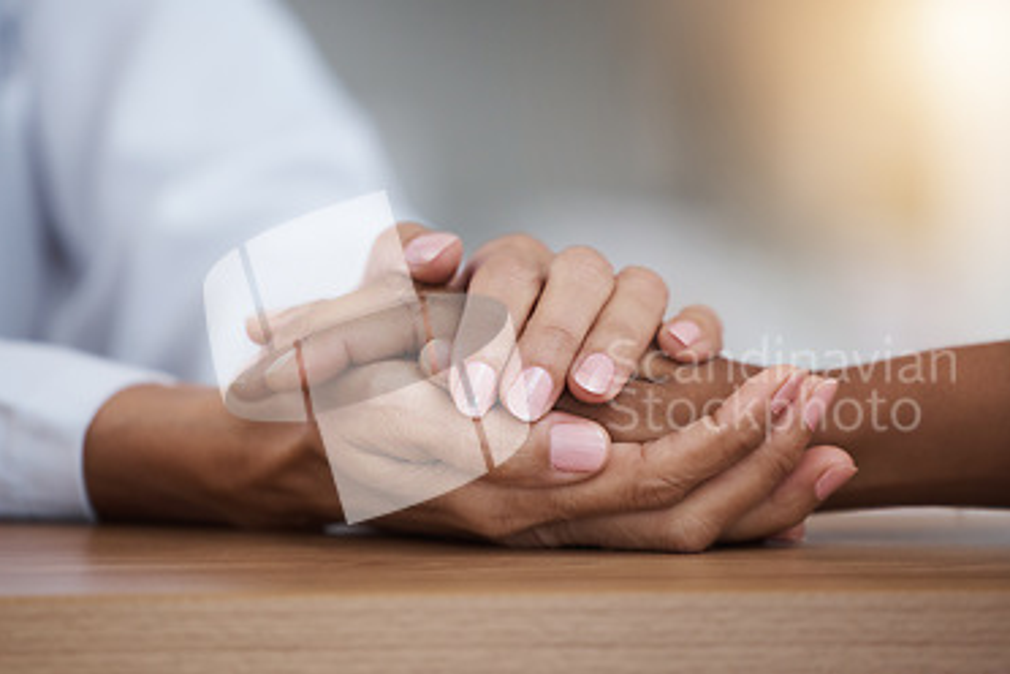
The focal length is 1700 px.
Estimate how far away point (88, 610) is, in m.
0.354
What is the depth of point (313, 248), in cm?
54.1
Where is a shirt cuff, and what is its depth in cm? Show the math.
Position in the image: (63, 433)
Edges: (25, 515), (96, 360)
Apparent span = sqrt((96 - 25)**2 + (515 - 360)**2) = 170 px
Actual span ~ 5.8 cm
Distance from the camera = focal length * actual span / apparent span = 1700 * 5.8 / 170 = 58.0 cm
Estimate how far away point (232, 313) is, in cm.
52.7
